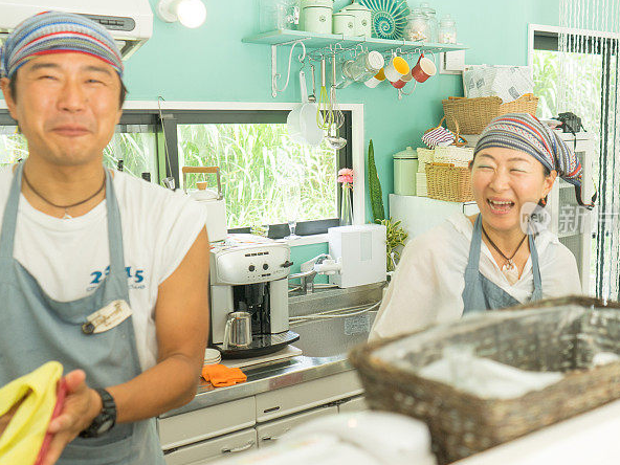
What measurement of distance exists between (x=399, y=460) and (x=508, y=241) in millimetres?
1110

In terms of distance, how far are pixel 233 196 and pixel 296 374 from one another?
3.34 ft

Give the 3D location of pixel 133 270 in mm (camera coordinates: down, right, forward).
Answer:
(70, -326, 1265)

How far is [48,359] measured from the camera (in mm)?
1251

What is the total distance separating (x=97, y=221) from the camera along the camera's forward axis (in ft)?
4.17

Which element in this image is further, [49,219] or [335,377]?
[335,377]

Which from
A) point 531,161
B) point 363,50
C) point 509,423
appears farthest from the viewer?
point 363,50

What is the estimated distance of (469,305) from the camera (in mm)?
1591

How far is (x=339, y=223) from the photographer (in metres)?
3.40

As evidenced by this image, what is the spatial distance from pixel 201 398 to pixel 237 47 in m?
1.51

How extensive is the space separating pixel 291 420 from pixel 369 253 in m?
1.06

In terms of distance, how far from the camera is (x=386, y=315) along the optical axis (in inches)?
65.1

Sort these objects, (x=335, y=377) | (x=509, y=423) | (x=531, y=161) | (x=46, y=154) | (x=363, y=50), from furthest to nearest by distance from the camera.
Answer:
(x=363, y=50) > (x=335, y=377) > (x=531, y=161) > (x=46, y=154) > (x=509, y=423)

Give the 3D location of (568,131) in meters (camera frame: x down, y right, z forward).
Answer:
(-0.51, 1.31, 3.38)

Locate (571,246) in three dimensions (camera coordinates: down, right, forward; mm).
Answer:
(75, 1376, 3516)

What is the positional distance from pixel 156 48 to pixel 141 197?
5.29 ft

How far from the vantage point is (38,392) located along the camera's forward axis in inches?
30.4

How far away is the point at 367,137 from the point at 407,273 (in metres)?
1.77

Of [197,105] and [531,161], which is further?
[197,105]

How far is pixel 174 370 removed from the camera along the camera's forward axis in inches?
47.2

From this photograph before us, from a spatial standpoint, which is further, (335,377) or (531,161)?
(335,377)

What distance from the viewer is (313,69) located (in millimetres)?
3125

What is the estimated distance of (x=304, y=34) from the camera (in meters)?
2.78
